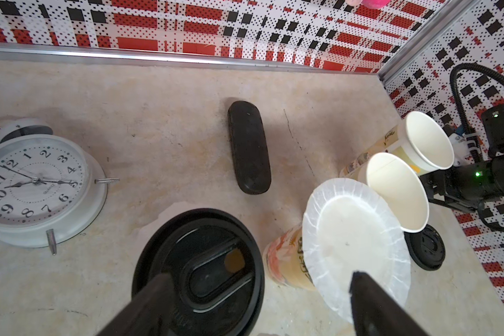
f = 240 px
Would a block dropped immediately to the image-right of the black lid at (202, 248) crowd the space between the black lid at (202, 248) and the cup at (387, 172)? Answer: yes
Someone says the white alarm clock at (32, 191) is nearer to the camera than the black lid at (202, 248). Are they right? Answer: no
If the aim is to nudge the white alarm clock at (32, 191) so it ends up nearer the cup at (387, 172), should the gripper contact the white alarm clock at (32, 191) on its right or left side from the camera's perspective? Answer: left
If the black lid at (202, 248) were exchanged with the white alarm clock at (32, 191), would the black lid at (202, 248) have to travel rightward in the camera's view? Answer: no
